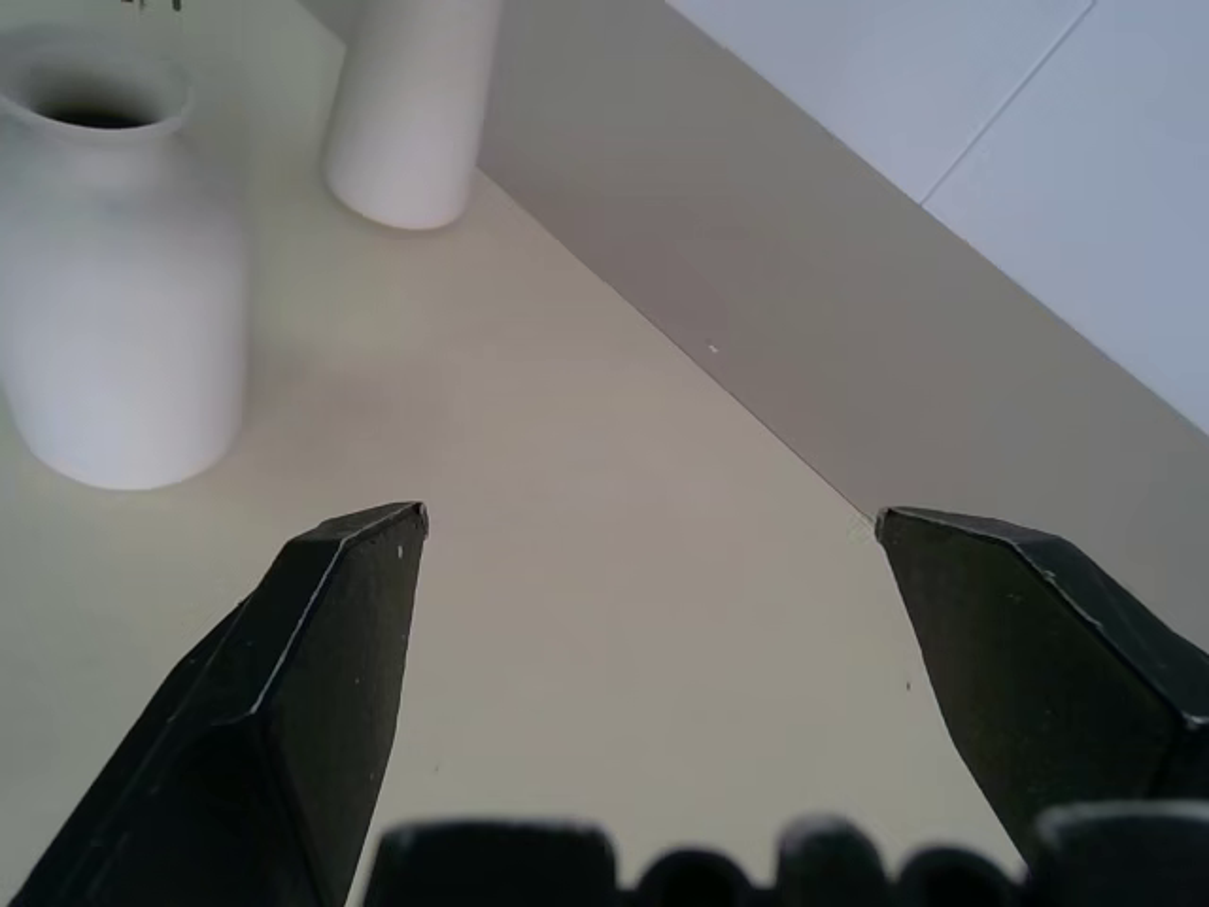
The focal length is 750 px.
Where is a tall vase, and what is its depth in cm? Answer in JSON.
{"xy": [407, 114], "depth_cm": 36.0}
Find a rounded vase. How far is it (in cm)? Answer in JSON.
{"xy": [114, 284], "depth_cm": 20.4}
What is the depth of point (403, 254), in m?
0.420
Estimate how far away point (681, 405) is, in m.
0.450
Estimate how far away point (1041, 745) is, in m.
0.071
